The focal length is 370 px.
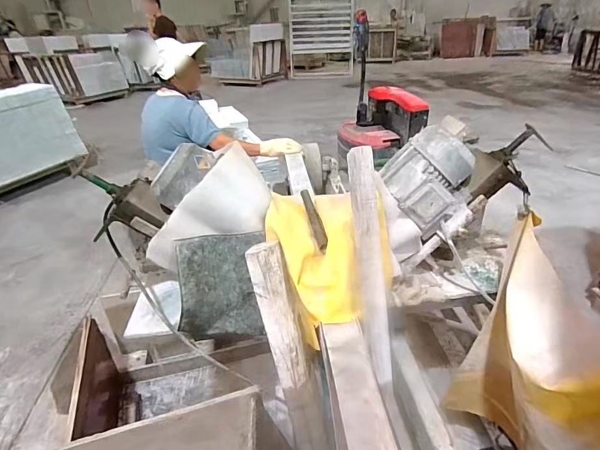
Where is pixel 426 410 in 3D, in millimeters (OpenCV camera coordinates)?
(313, 461, 902)

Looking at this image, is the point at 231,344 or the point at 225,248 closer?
the point at 225,248

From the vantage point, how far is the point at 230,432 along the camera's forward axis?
2.901 ft

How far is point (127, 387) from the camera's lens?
5.017 feet

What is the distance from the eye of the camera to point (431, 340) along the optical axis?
1697 mm

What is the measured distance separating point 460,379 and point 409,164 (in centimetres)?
67.8

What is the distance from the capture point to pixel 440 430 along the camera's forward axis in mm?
858

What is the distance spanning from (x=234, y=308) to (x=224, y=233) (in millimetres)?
172

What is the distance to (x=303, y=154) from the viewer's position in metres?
1.721

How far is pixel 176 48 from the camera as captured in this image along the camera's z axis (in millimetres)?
1709

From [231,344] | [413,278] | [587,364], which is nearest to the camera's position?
[587,364]

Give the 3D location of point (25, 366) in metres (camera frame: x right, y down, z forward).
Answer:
(-1.172, 0.607, 1.605)

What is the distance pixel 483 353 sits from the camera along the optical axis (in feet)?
3.411

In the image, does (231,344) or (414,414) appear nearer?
(414,414)

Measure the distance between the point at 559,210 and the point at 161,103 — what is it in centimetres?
226.7

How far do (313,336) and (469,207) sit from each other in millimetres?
478

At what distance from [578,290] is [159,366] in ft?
7.302

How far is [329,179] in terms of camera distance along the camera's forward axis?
1.927 m

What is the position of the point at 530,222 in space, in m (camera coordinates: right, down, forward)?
(0.558, -0.007, 0.871)

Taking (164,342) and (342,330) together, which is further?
(164,342)

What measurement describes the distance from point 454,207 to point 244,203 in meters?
0.493

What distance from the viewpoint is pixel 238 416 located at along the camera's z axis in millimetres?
864

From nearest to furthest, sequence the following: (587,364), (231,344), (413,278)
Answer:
(587,364) < (413,278) < (231,344)
